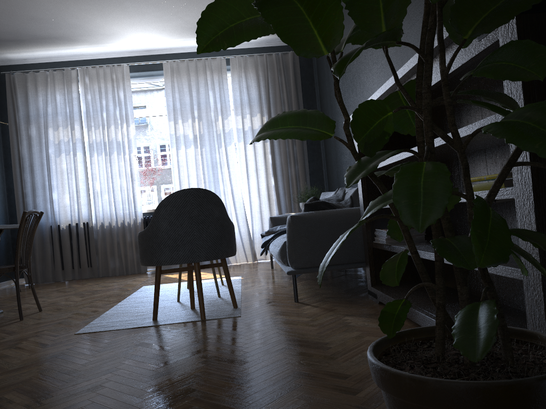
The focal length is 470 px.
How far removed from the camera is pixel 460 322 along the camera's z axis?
2.70 ft

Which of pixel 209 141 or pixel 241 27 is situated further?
pixel 209 141

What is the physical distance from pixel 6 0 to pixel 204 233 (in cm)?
367

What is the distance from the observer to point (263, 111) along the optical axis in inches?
249

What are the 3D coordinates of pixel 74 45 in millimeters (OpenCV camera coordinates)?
(-2528, -2128, 6034)

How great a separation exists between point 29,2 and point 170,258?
11.9 feet

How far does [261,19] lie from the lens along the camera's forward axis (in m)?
1.11

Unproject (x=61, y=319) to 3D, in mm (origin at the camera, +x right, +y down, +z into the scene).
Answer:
(-1511, 769, 3371)

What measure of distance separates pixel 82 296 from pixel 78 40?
10.8ft

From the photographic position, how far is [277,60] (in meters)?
6.40

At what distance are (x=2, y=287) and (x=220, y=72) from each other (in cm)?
391

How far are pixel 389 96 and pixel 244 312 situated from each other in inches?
86.1

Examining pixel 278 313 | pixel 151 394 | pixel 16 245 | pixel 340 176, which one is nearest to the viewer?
pixel 151 394

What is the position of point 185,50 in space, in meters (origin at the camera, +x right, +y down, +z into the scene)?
(-1.20, -2.21, 6.48)

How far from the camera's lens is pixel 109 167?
624cm

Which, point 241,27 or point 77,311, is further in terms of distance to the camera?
point 77,311

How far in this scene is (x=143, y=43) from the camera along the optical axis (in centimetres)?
619

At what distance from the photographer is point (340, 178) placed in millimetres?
5582

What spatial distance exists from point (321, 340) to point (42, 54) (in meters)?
5.82

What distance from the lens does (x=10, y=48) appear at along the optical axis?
594 centimetres

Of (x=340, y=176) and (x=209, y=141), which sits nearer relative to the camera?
(x=340, y=176)

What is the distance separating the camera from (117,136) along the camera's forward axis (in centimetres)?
620

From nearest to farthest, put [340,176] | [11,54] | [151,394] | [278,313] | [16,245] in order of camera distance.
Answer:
[151,394]
[278,313]
[16,245]
[340,176]
[11,54]
